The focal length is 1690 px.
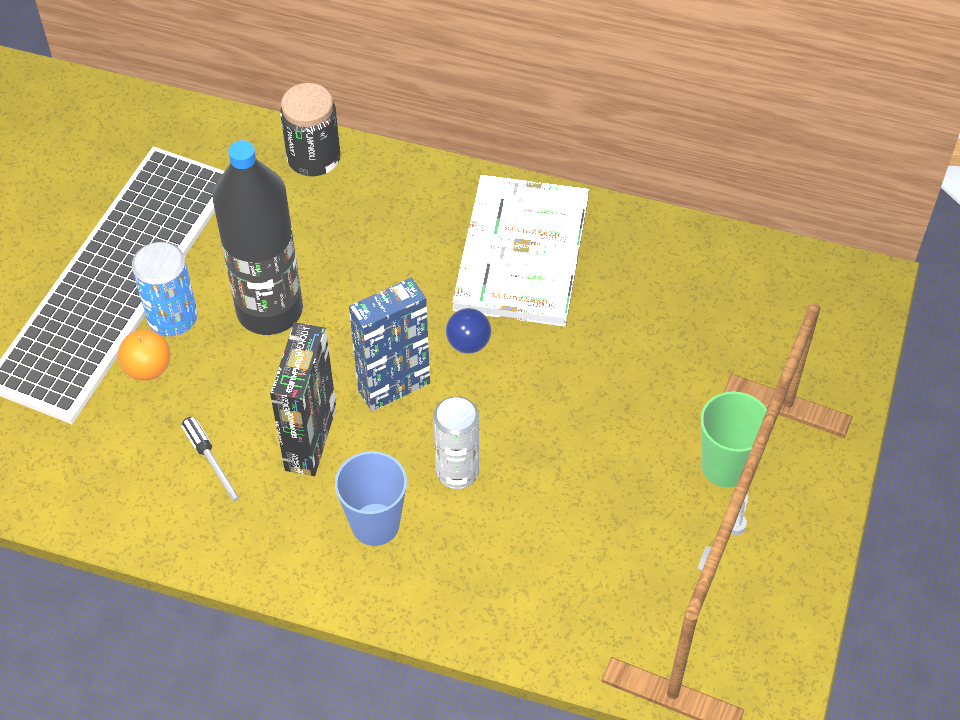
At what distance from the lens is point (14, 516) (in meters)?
2.040

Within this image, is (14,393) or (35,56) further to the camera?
(35,56)

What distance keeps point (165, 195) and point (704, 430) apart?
82.7cm

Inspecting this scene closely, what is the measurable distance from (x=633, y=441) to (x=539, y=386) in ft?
0.463

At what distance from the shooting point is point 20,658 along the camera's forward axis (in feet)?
9.080

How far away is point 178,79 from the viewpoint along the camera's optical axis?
8.842 feet

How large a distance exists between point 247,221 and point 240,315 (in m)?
0.214

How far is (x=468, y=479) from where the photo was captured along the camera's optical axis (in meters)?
2.044

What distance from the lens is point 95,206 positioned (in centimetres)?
230.9

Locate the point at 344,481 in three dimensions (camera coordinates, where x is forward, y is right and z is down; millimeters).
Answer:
(1976, -158, 142)

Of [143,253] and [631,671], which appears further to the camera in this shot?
[143,253]

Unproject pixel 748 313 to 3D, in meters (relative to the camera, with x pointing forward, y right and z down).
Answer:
(2.208, 0.351, -0.061)

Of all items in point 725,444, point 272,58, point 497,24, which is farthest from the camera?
point 272,58

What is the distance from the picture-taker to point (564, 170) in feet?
8.493

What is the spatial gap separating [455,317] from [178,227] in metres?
0.414

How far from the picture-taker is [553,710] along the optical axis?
271.6cm

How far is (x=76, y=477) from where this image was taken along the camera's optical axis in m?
2.070
